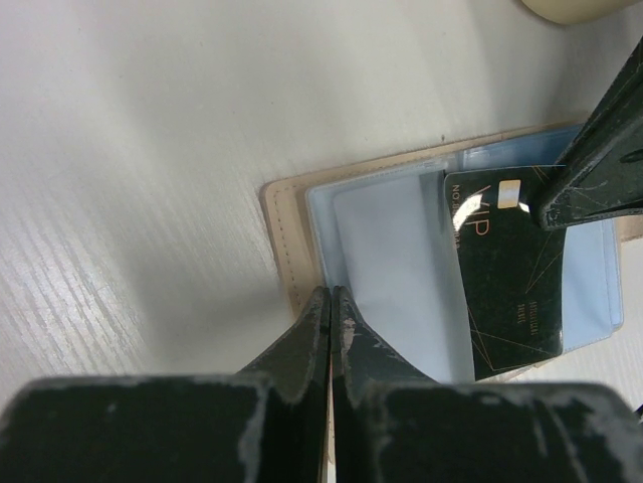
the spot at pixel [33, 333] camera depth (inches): 5.0
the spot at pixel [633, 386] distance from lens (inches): 8.5
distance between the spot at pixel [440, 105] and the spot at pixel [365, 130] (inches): 1.3
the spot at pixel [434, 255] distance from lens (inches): 6.5
